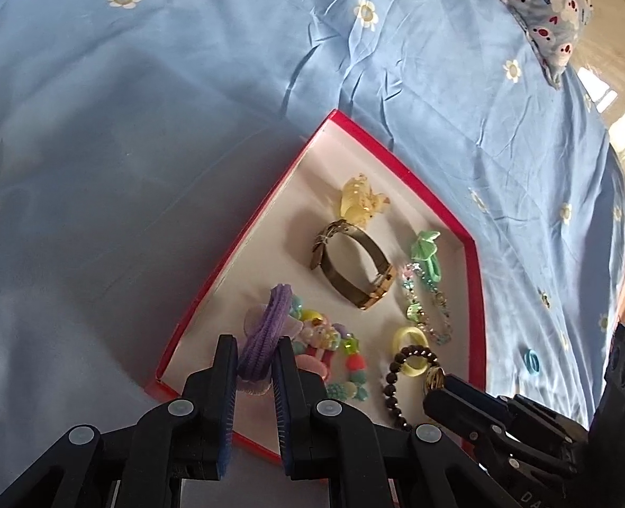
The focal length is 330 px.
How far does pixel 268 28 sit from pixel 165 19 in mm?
131

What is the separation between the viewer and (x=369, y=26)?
374mm

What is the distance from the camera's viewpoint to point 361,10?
0.357m

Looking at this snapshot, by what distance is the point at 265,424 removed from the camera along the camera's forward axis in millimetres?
132

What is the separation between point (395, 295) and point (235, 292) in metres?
0.130

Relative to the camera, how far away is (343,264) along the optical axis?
0.221 meters

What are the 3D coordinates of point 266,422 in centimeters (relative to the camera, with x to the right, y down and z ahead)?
(-1.8, 7.6, 13.2)

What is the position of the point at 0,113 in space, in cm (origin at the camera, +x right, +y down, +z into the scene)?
(-21.9, -10.9, 13.8)

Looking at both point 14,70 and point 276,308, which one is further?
point 14,70

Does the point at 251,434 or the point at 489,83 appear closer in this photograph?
the point at 251,434

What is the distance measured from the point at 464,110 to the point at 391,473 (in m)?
0.561

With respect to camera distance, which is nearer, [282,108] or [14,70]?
[14,70]

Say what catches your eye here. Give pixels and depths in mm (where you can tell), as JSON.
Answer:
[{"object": "blue daisy-print bedsheet", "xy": [110, 126], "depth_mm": 183}, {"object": "small blue ring", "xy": [532, 362]}, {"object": "purple hair tie", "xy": [263, 333]}]

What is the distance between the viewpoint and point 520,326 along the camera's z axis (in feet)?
1.182

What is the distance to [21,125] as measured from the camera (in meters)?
0.146

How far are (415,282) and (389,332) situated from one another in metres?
0.066

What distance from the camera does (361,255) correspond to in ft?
0.785

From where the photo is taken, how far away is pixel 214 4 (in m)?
0.320
